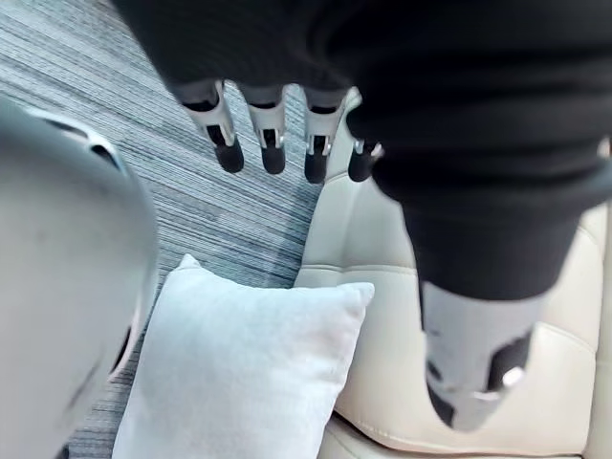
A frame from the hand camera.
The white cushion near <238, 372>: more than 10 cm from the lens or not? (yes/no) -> yes
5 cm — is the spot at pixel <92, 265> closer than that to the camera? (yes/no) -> no
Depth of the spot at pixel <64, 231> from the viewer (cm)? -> 9.8 cm
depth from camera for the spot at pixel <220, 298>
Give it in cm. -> 39.3 cm
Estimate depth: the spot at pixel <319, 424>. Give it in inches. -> 11.5 in
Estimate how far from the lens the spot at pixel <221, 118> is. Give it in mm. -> 133 mm
